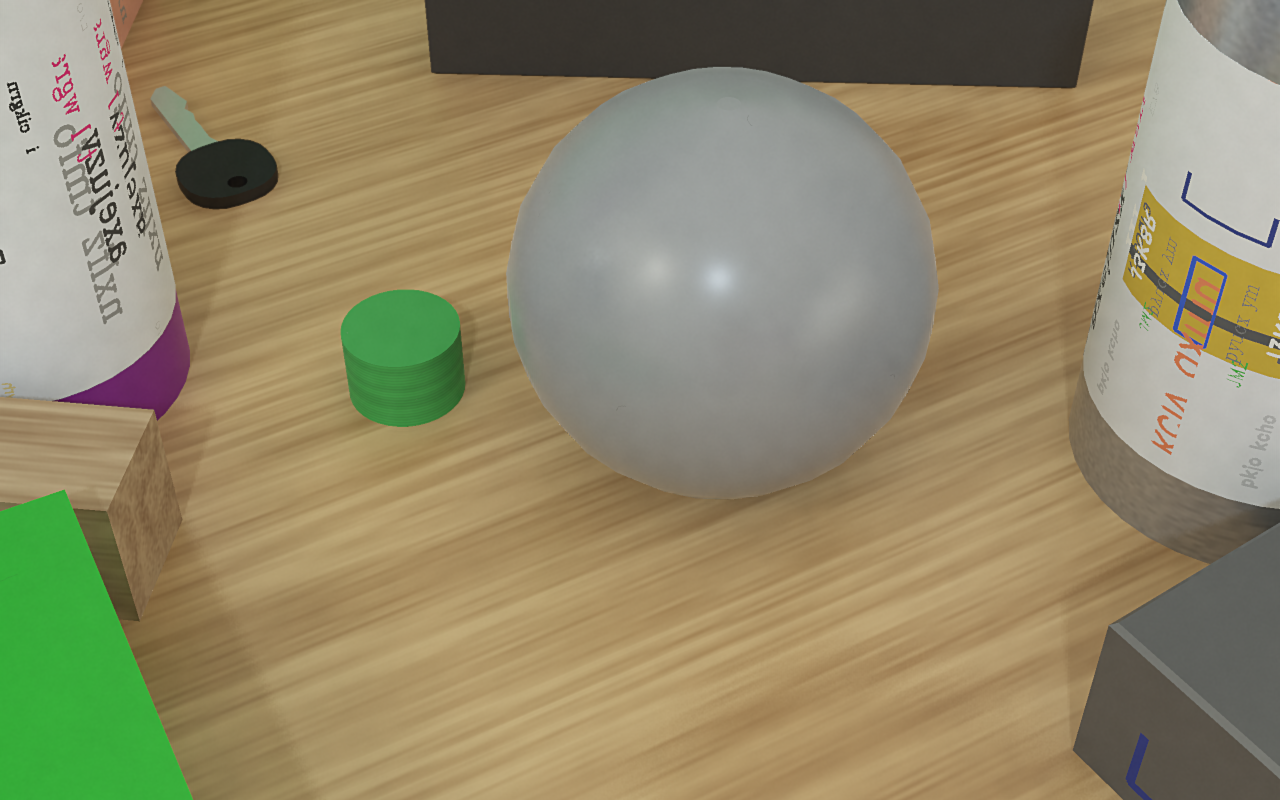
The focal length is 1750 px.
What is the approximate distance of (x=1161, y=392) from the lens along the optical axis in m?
0.267

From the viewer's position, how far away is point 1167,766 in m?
0.235

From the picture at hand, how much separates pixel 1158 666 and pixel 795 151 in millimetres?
87

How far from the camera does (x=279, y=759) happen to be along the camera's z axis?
253 millimetres

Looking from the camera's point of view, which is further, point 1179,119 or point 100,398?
point 100,398

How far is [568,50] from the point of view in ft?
1.242

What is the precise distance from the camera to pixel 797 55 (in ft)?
1.238

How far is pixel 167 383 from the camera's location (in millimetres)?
304

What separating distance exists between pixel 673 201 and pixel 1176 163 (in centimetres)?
7.1

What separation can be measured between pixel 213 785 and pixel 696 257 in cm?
10.2

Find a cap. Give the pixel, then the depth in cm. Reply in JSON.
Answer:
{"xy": [403, 357], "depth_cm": 29.5}

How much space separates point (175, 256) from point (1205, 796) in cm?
21.2

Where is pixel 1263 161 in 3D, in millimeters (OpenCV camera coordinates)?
(83, -32, 233)

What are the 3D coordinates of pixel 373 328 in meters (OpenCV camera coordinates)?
(-0.046, -0.012, 0.300)

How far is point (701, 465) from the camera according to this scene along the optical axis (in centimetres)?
25.9

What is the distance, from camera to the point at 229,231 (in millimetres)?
343

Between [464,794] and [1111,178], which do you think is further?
[1111,178]

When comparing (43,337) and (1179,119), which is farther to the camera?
(43,337)

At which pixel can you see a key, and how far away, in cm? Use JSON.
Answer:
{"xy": [214, 160], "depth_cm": 35.6}
